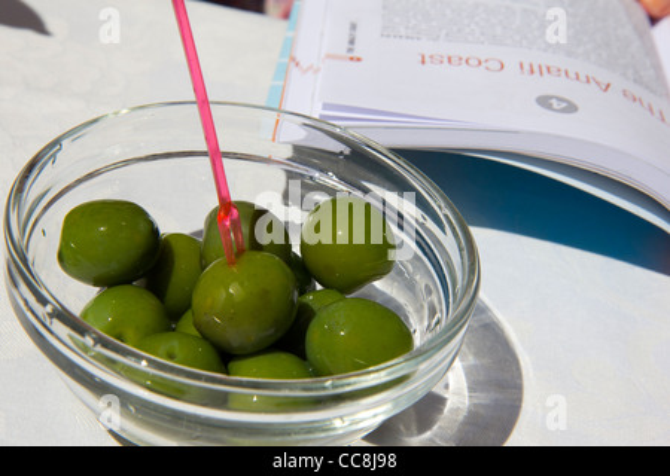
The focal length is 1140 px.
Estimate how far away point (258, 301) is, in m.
0.261
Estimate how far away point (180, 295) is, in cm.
28.9
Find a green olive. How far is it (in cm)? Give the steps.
Location: (355, 336)
Endpoints: (305, 344), (408, 329)
Size in the image = sqrt((408 - 305)^2 + (344 - 329)^2) = 104 px
Actual size ≈ 2.4 cm
Distance = focal length * actual size / size in the image = 1140 * 2.4 / 104 = 26.3 cm
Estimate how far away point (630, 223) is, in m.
0.355
